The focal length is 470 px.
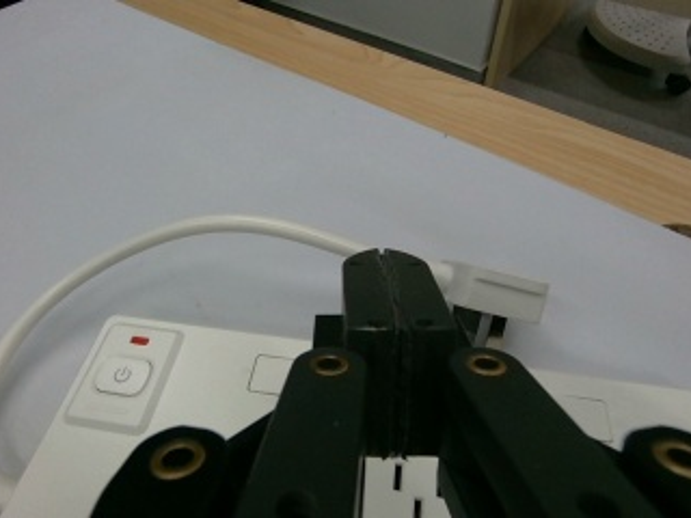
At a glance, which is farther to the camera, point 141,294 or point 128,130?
point 128,130

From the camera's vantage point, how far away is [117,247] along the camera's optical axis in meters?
0.187

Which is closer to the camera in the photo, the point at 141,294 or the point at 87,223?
the point at 141,294

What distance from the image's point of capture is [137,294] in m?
0.212

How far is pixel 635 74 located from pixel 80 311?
1.730 meters

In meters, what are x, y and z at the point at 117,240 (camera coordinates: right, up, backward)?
(-0.114, 0.009, -0.234)

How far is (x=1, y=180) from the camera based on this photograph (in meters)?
0.265

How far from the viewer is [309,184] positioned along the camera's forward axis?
258 mm

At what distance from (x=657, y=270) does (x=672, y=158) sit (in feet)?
0.418

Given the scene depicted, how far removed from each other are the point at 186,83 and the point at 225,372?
24.3 cm

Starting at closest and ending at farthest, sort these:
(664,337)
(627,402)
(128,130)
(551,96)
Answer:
1. (627,402)
2. (664,337)
3. (128,130)
4. (551,96)

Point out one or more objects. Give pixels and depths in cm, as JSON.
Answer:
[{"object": "switch", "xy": [124, 376], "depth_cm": 15.9}, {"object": "white plug", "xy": [502, 294], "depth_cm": 17.1}]

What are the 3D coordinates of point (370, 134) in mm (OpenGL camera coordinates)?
(15, 76, -286)

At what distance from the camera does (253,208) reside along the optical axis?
24.7 cm

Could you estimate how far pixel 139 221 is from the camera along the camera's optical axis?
0.242 metres

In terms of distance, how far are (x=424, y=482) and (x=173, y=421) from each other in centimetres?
8.1

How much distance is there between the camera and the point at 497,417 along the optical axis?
0.060 m

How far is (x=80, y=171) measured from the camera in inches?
10.57
